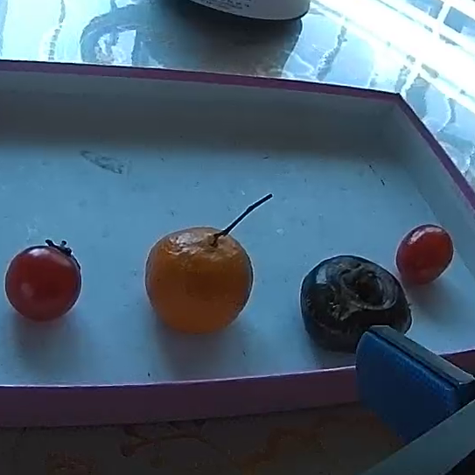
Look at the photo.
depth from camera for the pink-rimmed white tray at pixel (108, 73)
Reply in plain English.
About 13.5 in from the camera.

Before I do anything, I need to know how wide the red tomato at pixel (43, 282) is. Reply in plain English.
Something like 1.2 in.

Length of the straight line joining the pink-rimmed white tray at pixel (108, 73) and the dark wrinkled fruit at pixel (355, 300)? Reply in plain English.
Around 6.8 in, point to point.

